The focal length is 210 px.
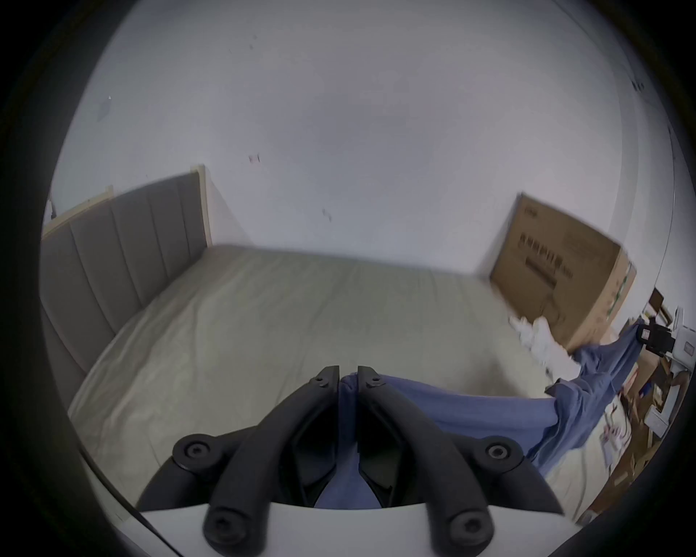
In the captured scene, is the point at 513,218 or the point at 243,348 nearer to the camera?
the point at 243,348

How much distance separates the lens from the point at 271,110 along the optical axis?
605mm

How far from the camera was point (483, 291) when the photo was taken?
0.84 m

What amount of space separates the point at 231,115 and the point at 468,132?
3.326 ft

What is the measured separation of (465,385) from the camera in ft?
1.36

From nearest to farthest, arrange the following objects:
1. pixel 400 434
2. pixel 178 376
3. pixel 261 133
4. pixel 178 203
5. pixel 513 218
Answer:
pixel 400 434 < pixel 178 376 < pixel 178 203 < pixel 261 133 < pixel 513 218

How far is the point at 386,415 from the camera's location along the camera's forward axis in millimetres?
66

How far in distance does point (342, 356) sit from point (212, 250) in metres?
0.79

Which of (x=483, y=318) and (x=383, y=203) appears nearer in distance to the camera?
(x=483, y=318)

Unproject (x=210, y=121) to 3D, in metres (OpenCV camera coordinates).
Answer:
(-0.612, -0.700, 0.593)

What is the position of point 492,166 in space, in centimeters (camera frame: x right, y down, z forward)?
(66.0, -52.0, 70.1)

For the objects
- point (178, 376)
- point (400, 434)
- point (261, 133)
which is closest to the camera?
point (400, 434)

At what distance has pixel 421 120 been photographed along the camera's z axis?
63.0 centimetres

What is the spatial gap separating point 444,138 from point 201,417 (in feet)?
3.79

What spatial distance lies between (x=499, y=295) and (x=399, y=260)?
53.8 centimetres

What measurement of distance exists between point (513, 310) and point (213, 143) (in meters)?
1.55

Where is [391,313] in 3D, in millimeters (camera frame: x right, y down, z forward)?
(134, 106, 628)

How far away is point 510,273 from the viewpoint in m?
0.83

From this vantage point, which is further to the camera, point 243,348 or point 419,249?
point 419,249

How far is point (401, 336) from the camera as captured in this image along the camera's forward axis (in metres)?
0.55

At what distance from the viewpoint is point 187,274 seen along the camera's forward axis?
0.65 meters

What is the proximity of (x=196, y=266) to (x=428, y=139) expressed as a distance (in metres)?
1.09

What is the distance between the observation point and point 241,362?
1.315ft
